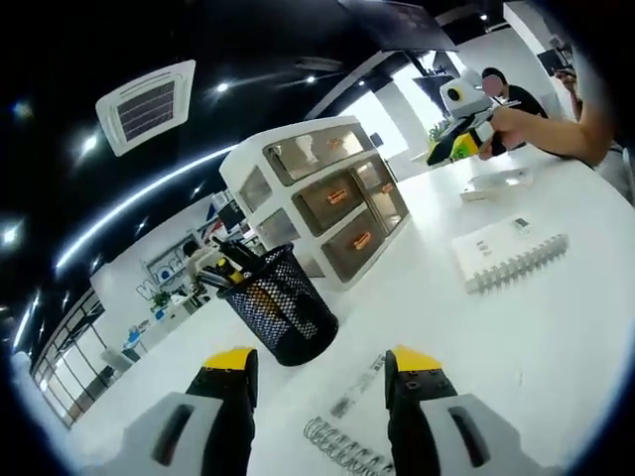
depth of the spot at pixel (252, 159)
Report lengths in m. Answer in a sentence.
The spot at pixel (252, 159) appears at a camera distance of 0.248 metres.
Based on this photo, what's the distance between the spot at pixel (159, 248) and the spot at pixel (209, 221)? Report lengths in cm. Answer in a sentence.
The spot at pixel (159, 248) and the spot at pixel (209, 221) are 153.1 centimetres apart.
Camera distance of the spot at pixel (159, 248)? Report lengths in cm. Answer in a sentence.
The distance from the camera to the spot at pixel (159, 248) is 396.8 centimetres.
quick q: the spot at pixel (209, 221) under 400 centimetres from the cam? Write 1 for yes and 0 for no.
0
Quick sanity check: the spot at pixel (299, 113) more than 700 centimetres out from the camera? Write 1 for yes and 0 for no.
0
